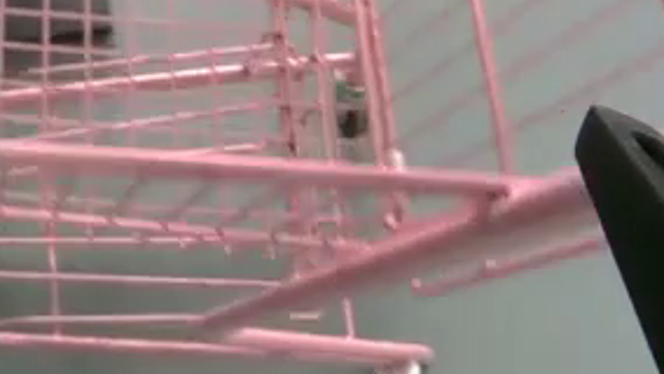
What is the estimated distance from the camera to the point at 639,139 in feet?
0.39

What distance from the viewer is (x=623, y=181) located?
11.5 cm

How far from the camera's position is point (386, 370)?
101.9 centimetres

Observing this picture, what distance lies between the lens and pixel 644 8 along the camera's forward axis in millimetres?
1395

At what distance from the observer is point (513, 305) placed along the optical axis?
44.94 inches

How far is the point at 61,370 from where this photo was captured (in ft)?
3.11
